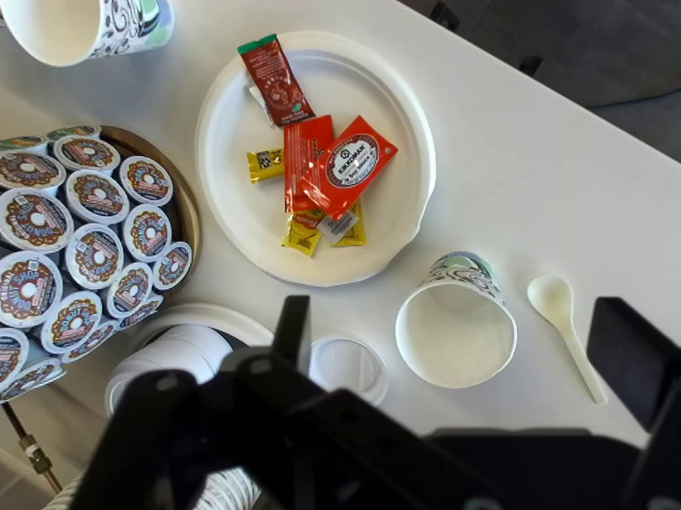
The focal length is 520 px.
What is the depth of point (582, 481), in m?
0.085
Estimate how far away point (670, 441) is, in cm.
8.4
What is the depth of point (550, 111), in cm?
41.5
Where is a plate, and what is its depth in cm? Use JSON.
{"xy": [351, 83], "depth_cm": 44.7}
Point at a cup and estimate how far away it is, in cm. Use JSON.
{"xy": [67, 30], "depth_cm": 39.6}
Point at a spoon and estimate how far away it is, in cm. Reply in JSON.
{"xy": [547, 289], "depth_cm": 46.0}
